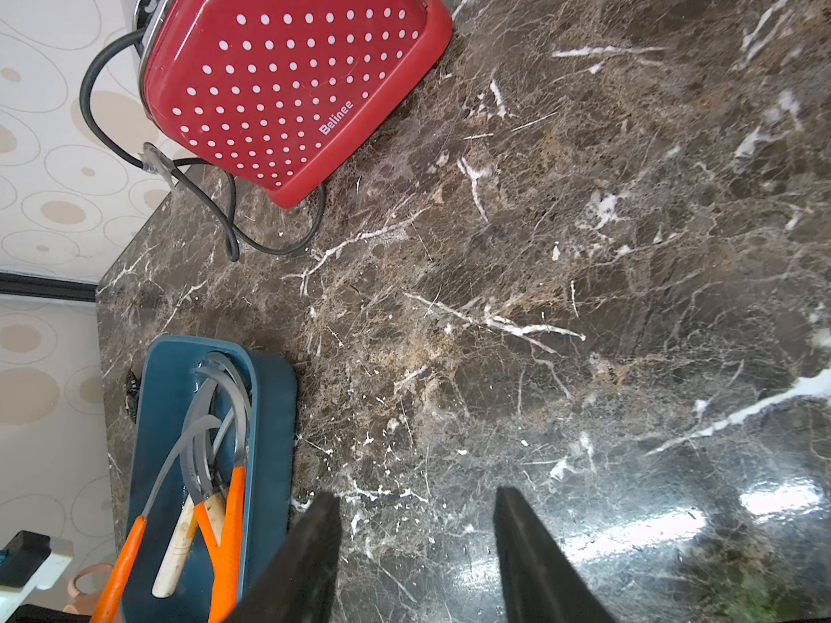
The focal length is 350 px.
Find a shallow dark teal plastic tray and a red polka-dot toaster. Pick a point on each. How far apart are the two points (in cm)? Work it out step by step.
Shallow dark teal plastic tray: at (178, 353), depth ≈ 48.4 cm
Red polka-dot toaster: at (271, 83), depth ≈ 30.6 cm
Difference in the image plane ≈ 31.8 cm
Depth difference = 48.4 − 30.6 = 17.8 cm
Distance = √(difference in the image plane² + depth difference²) = √(31.8² + 17.8²) = 36.4 cm
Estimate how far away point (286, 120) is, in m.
0.340
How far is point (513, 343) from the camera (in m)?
0.299
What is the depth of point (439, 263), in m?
0.342
